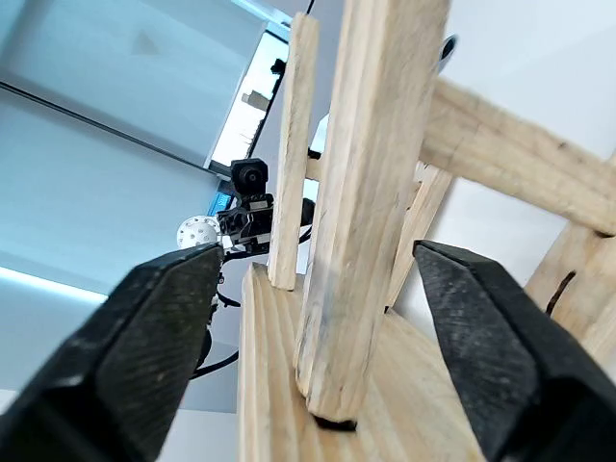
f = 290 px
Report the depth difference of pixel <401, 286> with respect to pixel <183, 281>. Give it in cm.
18.9
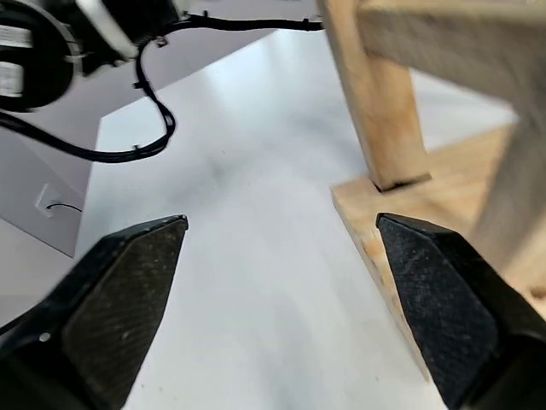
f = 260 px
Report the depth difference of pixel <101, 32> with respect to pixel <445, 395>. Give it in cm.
11.7
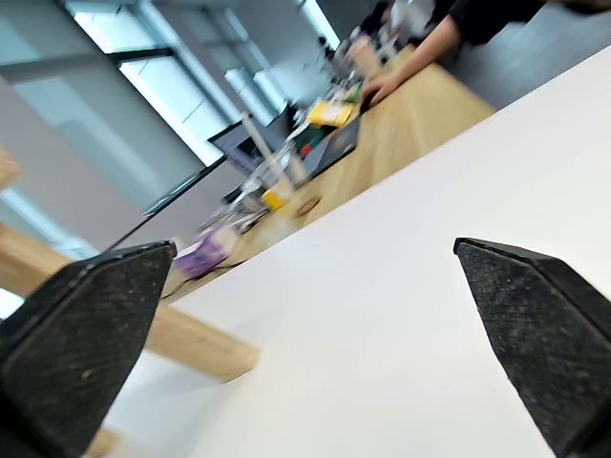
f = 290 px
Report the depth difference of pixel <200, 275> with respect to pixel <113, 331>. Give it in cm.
67.6
